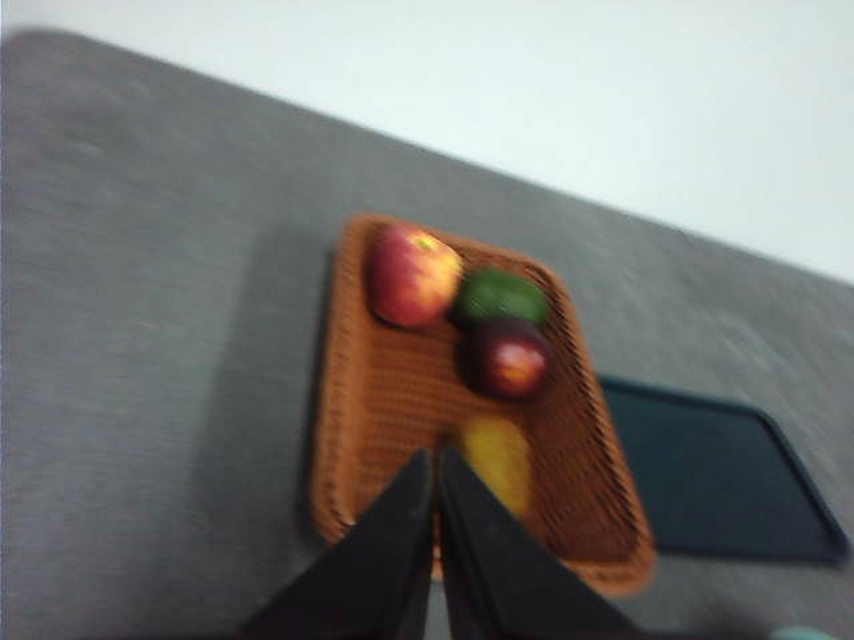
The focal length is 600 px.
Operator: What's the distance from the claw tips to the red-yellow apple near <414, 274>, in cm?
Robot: Looks like 31.9 cm.
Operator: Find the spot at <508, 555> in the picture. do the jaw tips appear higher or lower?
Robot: The jaw tips are higher in the picture.
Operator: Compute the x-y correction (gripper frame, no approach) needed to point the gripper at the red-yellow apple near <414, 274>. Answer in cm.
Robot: The gripper should go 1.7 cm left and 5.0 cm down.
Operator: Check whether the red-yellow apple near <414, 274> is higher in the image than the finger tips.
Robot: Yes.
